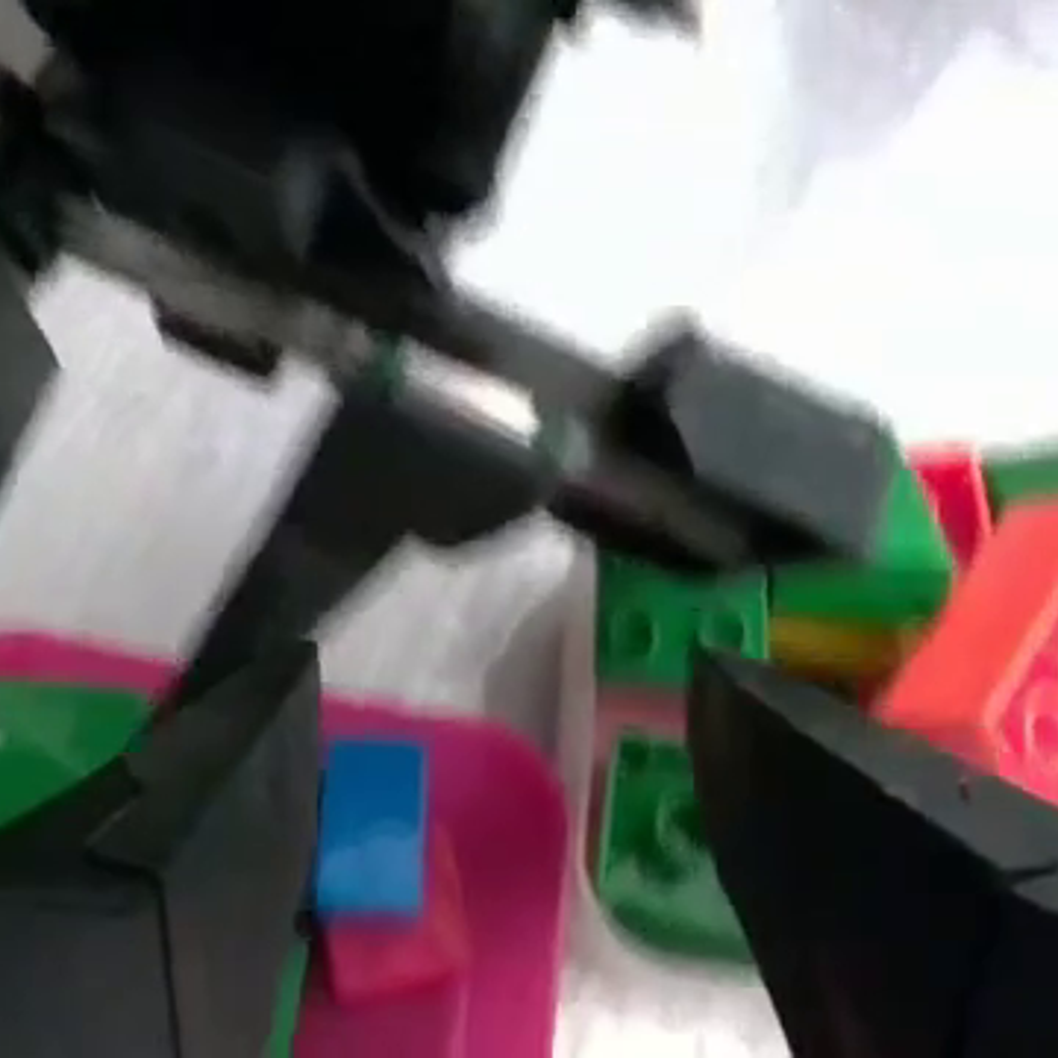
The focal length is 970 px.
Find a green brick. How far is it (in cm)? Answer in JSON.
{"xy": [662, 612], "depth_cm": 18.8}
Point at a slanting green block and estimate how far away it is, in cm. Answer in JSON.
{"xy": [886, 592], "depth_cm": 18.1}
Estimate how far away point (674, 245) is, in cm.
35.8
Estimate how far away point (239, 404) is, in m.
0.308
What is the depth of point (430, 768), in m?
0.193
